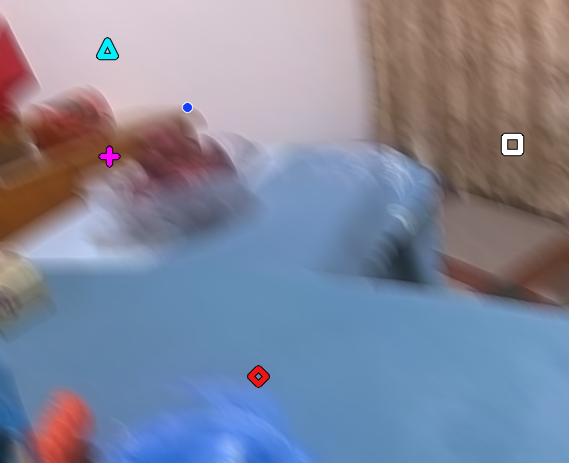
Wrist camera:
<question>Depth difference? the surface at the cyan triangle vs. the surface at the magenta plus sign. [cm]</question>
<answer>30.3 cm.</answer>
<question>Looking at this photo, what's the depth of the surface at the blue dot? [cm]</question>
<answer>193.0 cm.</answer>
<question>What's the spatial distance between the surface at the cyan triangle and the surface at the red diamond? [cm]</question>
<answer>166.8 cm.</answer>
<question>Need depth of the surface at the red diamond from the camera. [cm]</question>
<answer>35.2 cm.</answer>
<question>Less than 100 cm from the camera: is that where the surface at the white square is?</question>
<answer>No.</answer>
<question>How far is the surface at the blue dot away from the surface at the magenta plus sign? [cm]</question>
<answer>63.8 cm.</answer>
